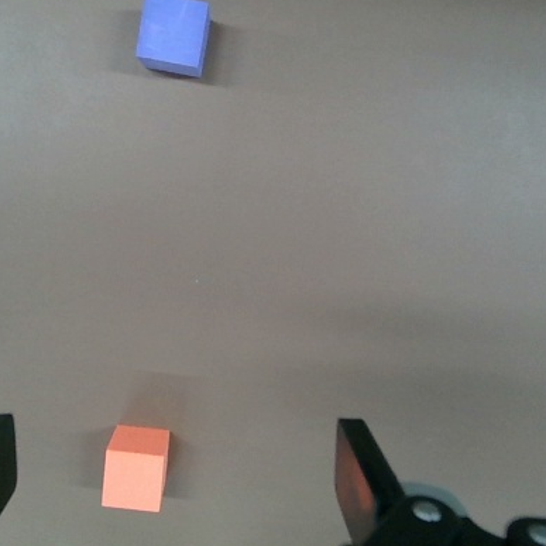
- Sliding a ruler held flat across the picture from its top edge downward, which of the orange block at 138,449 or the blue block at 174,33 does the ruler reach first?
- The blue block
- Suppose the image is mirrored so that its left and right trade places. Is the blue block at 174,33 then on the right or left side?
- Right
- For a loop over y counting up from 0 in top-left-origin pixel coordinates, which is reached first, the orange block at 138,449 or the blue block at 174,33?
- The blue block
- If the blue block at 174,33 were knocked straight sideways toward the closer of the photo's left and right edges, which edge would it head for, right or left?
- Left
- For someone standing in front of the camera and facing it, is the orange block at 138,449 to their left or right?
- Right
